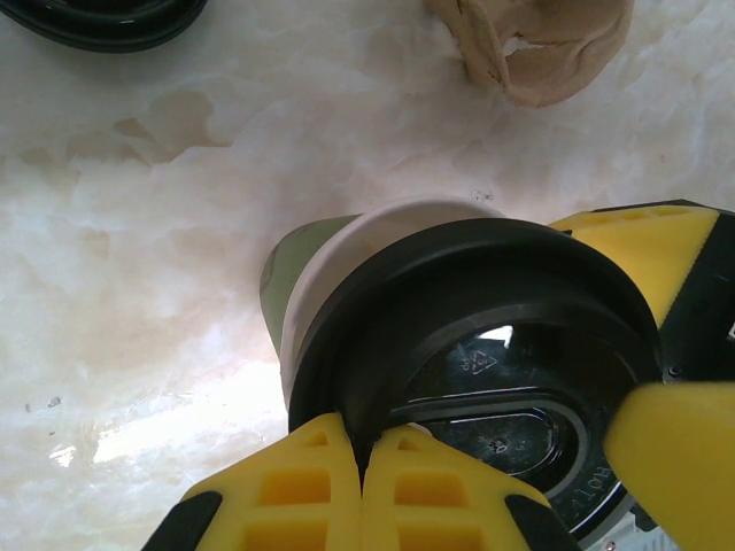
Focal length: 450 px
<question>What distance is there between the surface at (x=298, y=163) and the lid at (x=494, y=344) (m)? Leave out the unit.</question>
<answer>0.153</answer>
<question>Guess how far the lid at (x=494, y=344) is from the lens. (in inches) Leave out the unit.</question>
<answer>3.5</answer>
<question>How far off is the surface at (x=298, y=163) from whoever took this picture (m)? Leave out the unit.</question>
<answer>0.214</answer>
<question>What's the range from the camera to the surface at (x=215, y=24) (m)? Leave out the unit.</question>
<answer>0.191</answer>
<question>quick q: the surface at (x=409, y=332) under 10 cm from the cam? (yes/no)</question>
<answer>yes</answer>
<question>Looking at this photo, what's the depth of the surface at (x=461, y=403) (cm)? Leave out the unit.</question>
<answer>8.9</answer>
